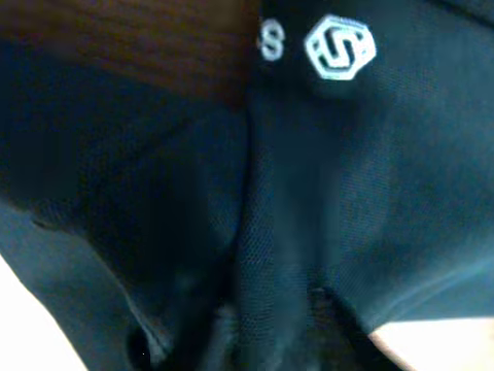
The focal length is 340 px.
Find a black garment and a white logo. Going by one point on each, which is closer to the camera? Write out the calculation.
Black garment: pixel (391, 194), depth ≈ 15.3 cm
White logo: pixel (341, 47), depth ≈ 11.6 cm
Depths: 11.6 < 15.3
Answer: white logo
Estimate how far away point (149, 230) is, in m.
0.12
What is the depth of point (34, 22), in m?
0.10
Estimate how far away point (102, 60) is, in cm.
10.6
